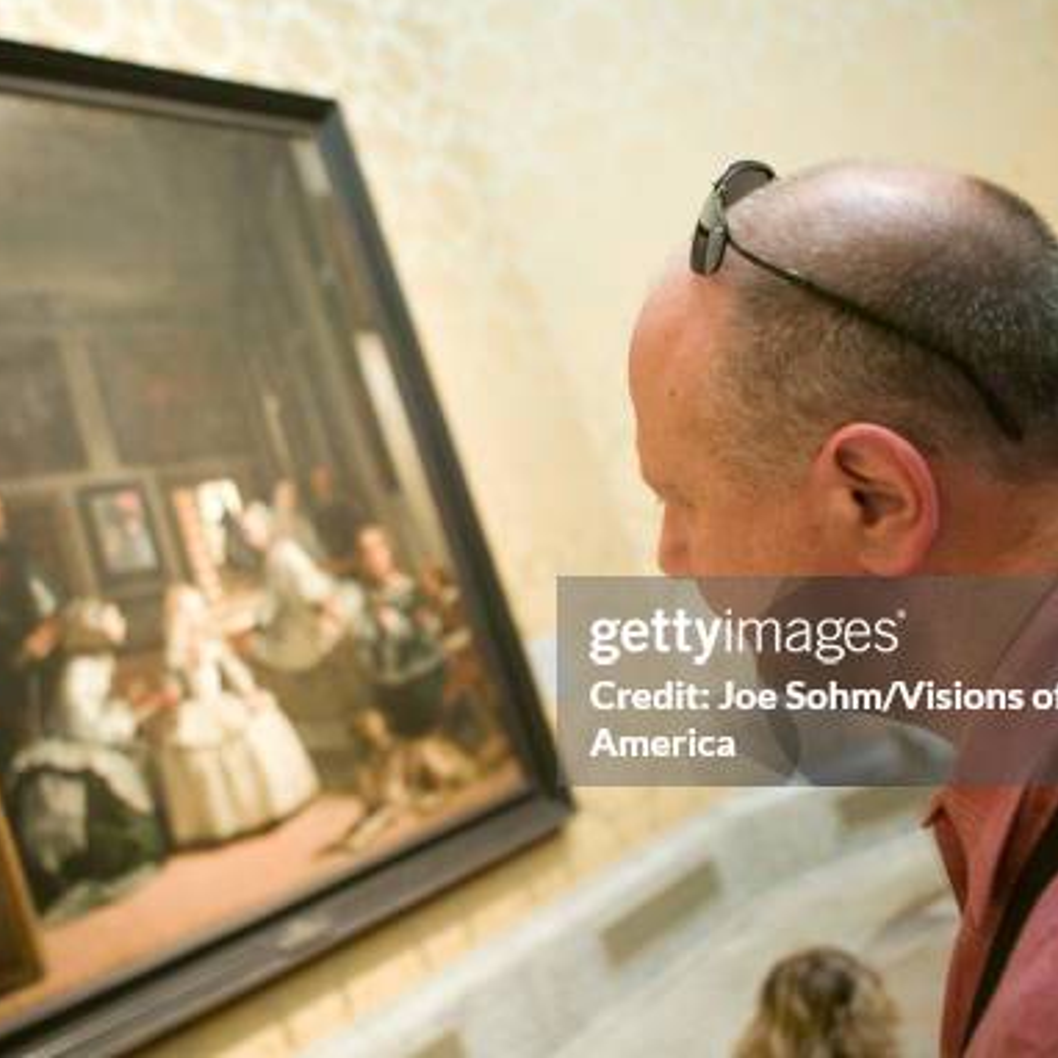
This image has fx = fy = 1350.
What's the camera's distance to the sunglasses on head? Give it in mm. 479 millimetres.
What length does the sunglasses on head have? Give it in mm. 140 millimetres.
